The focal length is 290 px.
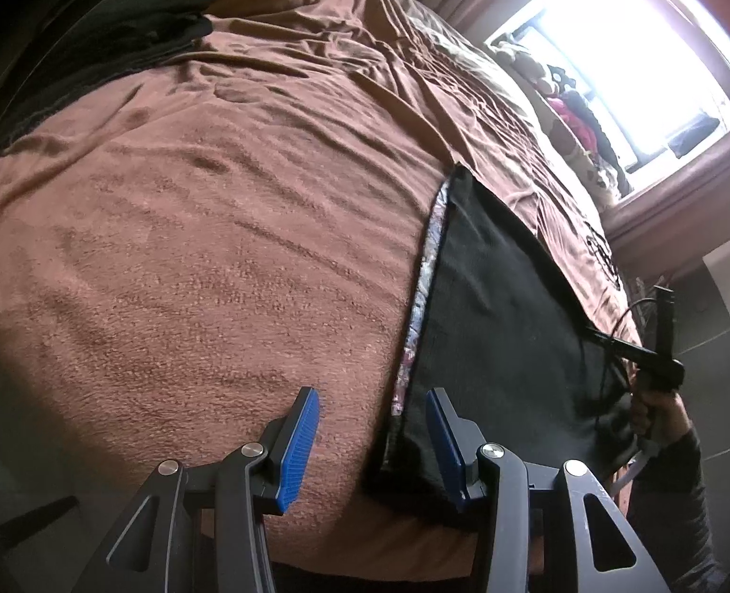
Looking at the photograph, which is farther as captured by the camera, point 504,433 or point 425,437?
point 504,433

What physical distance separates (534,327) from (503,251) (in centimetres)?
8.5

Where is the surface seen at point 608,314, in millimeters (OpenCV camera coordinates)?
(586, 31, 520)

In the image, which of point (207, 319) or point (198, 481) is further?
point (207, 319)

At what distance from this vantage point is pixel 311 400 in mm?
103

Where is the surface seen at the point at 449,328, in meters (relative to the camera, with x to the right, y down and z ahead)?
(0.055, 0.021, 0.184)

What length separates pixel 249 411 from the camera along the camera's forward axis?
0.350 feet

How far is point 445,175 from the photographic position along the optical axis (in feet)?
1.003

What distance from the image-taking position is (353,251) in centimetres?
18.3

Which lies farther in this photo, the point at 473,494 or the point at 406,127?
the point at 406,127

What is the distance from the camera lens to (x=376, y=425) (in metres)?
0.136

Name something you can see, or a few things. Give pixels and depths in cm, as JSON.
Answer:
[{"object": "brown bed cover", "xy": [225, 250], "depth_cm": 13.5}, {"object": "black pants", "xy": [500, 321], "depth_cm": 22.1}]

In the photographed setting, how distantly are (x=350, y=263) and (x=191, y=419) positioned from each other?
0.123 m

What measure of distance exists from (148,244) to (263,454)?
0.112 metres

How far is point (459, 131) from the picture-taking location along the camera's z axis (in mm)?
387

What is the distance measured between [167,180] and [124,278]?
0.069 metres

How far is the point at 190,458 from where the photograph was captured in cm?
8.5

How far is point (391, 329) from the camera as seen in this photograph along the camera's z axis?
0.558 feet
